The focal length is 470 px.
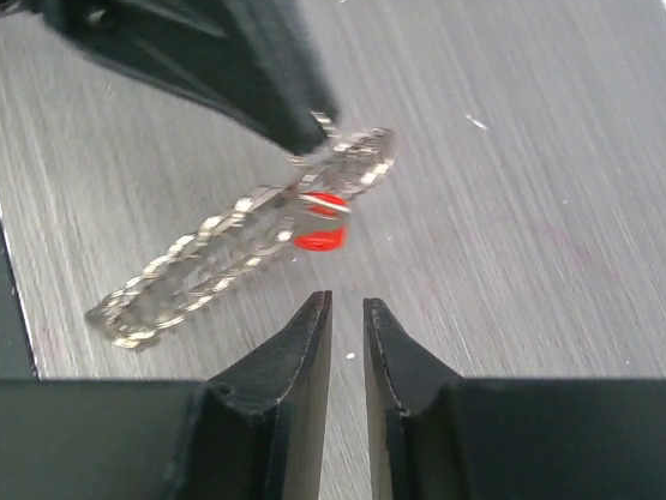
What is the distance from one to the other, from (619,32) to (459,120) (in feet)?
0.837

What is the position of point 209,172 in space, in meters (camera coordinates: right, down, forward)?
(-0.088, -0.056, 0.341)

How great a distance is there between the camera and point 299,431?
0.241 feet

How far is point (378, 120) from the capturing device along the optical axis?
390 millimetres

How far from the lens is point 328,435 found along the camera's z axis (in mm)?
320

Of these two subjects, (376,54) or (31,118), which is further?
(376,54)

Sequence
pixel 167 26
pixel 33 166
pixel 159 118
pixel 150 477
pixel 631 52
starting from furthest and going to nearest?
pixel 631 52 → pixel 159 118 → pixel 33 166 → pixel 167 26 → pixel 150 477

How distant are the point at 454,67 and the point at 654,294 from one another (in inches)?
11.20

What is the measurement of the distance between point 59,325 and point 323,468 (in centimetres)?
19.1

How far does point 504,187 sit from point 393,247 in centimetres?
12.5

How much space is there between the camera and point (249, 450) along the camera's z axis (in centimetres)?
5.0

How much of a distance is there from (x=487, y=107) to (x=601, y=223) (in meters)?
0.154

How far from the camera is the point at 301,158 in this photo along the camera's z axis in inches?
5.86

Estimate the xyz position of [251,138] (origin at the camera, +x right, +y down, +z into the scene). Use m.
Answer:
(-0.061, -0.084, 0.356)

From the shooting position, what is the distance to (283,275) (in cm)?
33.8

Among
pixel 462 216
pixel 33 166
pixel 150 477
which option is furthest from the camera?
pixel 462 216

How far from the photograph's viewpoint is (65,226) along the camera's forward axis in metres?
0.308

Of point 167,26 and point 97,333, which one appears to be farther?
point 97,333

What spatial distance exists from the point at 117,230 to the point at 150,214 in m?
0.024

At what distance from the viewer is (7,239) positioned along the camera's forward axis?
11.69 inches

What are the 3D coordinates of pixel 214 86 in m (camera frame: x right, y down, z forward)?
(-0.035, -0.048, 0.141)

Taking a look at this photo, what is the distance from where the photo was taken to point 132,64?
0.143 meters

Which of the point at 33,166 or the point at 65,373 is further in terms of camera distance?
the point at 33,166
